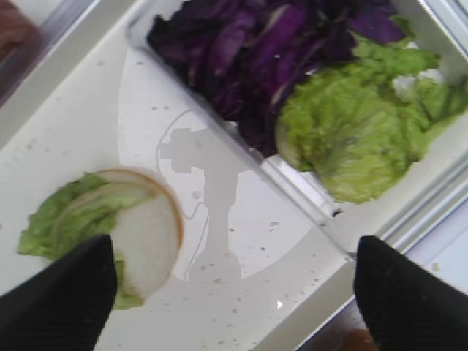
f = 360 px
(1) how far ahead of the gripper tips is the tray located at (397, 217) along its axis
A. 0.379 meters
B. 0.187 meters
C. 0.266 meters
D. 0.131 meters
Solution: D. 0.131 meters
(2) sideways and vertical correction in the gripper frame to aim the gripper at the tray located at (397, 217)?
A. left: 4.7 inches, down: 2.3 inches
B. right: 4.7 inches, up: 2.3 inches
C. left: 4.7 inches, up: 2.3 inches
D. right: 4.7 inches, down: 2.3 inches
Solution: D. right: 4.7 inches, down: 2.3 inches
